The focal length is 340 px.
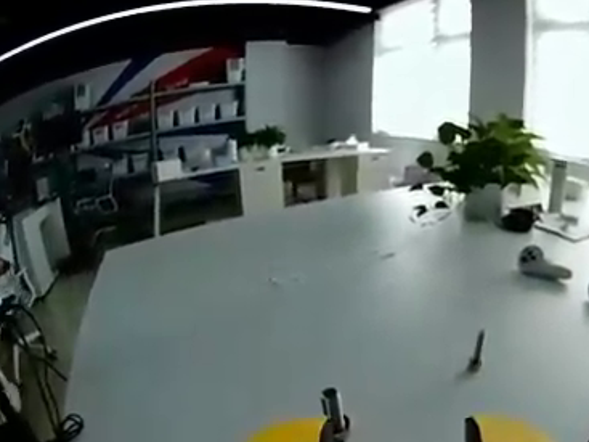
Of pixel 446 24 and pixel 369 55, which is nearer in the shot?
pixel 446 24

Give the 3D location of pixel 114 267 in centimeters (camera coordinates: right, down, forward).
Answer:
(-54.6, 11.1, 90.9)

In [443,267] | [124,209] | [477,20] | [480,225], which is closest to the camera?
[443,267]

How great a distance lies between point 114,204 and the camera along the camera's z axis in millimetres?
4109

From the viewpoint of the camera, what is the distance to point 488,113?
255.3cm

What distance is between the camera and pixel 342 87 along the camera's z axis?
524.2 cm

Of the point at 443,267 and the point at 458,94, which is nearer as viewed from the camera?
the point at 443,267

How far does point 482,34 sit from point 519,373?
316.3 cm

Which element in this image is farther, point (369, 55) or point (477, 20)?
point (369, 55)

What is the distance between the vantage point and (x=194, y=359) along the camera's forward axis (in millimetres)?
481

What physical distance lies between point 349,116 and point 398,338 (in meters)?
5.044

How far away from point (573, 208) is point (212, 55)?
5703 mm

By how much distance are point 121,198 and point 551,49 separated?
5662 millimetres

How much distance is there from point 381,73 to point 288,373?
464.2cm

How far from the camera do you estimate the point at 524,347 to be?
15.22 inches

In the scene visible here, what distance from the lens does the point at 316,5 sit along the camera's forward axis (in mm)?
4157

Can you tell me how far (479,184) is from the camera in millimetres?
910

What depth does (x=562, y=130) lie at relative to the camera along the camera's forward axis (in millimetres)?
1968

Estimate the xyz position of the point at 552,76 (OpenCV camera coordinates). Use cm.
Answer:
(190.5, -126.6, 196.0)

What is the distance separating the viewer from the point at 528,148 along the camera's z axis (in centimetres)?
88.2

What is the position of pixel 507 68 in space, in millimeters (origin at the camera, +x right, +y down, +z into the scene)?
(1673, -1387, 2278)

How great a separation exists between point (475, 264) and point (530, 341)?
0.294 metres

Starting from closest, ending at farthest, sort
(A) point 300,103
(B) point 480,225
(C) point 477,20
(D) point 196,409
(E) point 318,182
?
(D) point 196,409, (B) point 480,225, (C) point 477,20, (E) point 318,182, (A) point 300,103
